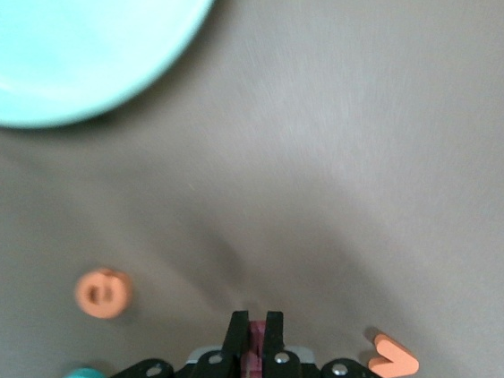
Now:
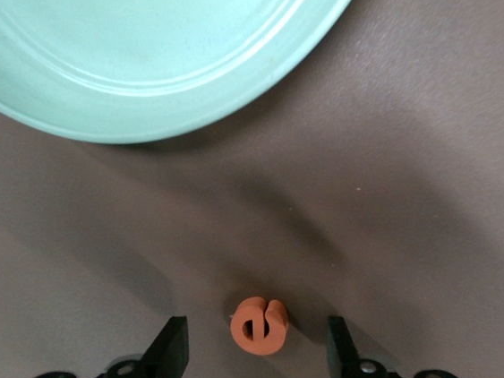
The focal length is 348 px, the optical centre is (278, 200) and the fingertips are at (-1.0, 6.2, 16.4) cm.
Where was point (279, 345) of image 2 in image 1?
[117, 312]
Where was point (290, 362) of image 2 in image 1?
[125, 328]
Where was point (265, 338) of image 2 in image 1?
[106, 303]
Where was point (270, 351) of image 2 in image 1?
[107, 316]
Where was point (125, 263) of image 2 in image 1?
out of view
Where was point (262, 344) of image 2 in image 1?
[101, 308]
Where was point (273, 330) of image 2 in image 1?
[113, 296]
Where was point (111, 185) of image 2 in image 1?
out of view
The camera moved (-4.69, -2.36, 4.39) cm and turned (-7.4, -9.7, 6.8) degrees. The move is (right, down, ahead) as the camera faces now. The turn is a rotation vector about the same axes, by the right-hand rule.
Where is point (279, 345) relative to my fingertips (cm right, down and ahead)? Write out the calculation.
Match in image 1: (117, 312)
Lens distortion: small
Without the rotation = (117, 312) rotated by (7.4, 9.7, -6.8) degrees = (198, 272)
Parallax in x = 198 - 279 = -81 px
Pixels from centre = 198 - 278 = -80 px
Depth = (focal length × move right - pixels from centre × move ahead) / parallax = (348 × (-4.69) - (-80) × 4.39) / (-81) = (-1632.12 - (-351.2)) / (-81) = -1280.92 / (-81) = 15.8 cm
Right of the camera = (x - centre x) × depth / focal length = (279 - 278) × 15.8 / 348 = 0.0 cm
Down from the camera = (y - centre y) × depth / focal length = (345 - 200) × 15.8 / 348 = 6.6 cm
From the fingertips = (right, down, depth) - fingertips = (0.0, 6.6, 15.8) - (-1.0, 6.2, 16.4) = (1.0, 0.4, -0.6) cm
Between the fingers? yes
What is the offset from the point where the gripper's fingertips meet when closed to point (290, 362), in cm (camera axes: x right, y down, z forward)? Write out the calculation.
Match in image 1: (125, 328)
Lens distortion: small
Without the rotation = (125, 328) rotated by (7.4, 9.7, -6.8) degrees = (207, 286)
Parallax in x = 207 - 290 = -83 px
Pixels from centre = 207 - 278 = -71 px
Depth = (focal length × move right - pixels from centre × move ahead) / parallax = (348 × (-4.69) - (-71) × 4.39) / (-83) = (-1632.12 - (-311.69)) / (-83) = -1320.43 / (-83) = 15.9 cm
Right of the camera = (x - centre x) × depth / focal length = (290 - 278) × 15.9 / 348 = 0.5 cm
Down from the camera = (y - centre y) × depth / focal length = (362 - 200) × 15.9 / 348 = 7.4 cm
From the fingertips = (right, down, depth) - fingertips = (0.5, 7.4, 15.9) - (-1.0, 6.2, 16.4) = (1.5, 1.2, -0.5) cm
Between the fingers? maybe
